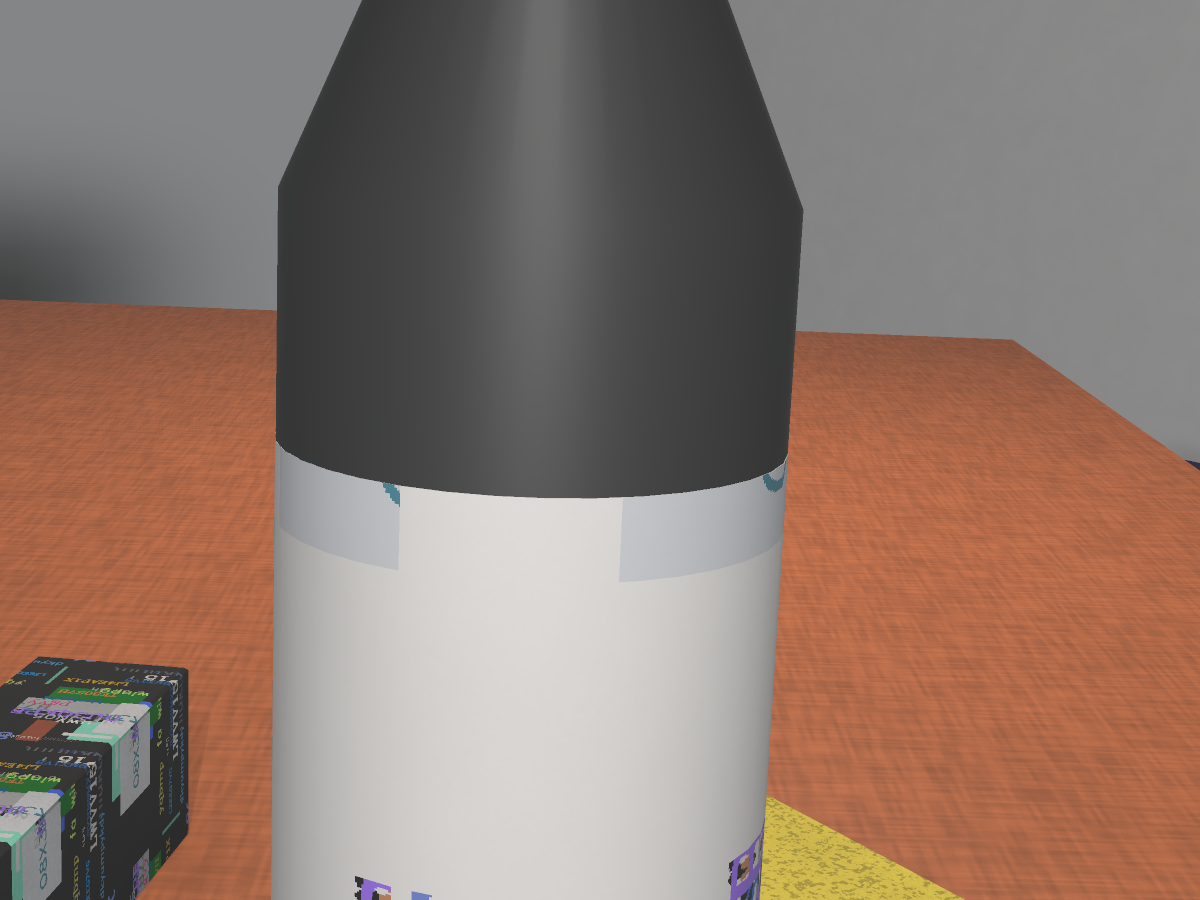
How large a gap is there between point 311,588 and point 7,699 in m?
0.229

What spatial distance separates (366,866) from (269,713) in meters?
0.341

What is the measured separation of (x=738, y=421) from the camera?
0.892 ft

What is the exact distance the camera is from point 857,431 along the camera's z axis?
1.084 meters

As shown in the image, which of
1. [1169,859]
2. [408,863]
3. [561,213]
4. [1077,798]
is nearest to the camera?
[561,213]

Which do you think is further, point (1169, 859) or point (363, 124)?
point (1169, 859)

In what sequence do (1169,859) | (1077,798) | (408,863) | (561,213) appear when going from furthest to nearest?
(1077,798), (1169,859), (408,863), (561,213)

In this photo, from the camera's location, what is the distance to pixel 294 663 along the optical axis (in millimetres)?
284

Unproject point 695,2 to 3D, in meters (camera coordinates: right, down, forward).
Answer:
(0.013, -0.060, 0.269)

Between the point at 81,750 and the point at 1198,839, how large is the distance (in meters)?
0.299

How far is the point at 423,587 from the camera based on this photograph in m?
0.266

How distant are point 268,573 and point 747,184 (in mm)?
522

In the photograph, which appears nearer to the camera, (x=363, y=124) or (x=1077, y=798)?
(x=363, y=124)

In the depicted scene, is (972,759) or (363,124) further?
(972,759)

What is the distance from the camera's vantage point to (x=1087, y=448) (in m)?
1.066

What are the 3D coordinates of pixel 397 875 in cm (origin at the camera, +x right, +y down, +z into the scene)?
(-2.8, 5.9, 27.5)

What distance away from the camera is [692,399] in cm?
26.5

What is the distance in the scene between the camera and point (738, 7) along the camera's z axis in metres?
4.795

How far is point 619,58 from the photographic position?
10.22 inches

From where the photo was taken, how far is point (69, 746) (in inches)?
17.75

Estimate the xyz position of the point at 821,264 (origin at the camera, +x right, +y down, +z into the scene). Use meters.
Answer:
(0.521, -0.437, 4.694)

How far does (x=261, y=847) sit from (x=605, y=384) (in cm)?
29.1

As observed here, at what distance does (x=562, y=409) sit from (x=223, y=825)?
302 millimetres
